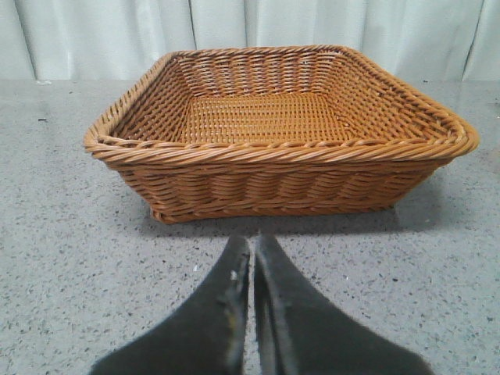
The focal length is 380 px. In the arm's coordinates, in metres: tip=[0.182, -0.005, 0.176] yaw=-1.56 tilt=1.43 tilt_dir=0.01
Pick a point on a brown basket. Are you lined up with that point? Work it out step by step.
Brown basket: at (285, 130)
Spot straight below the gripper: below the picture
Gap right in the picture ≈ 0.042 m
Gap up in the picture ≈ 0.275 m
Picture right, in the arm's axes = (cos(yaw), sin(yaw)) = (cos(-1.56), sin(-1.56)) = (0.011, -1.000)
Picture up, in the arm's axes = (-sin(yaw), cos(yaw)) = (1.000, 0.011)
Move = gap right * picture right + gap up * picture up = 0.042 * (0.011, -1.000) + 0.275 * (1.000, 0.011) = (0.275, -0.039) m
Target = tip + move = (0.182, -0.005) + (0.275, -0.039) = (0.457, -0.044) m
Length of the move = sqrt(0.275^2 + (-0.039)^2) = 0.278 m
Lined up (within 0.02 m)? 0.278 >= 0.02, so no
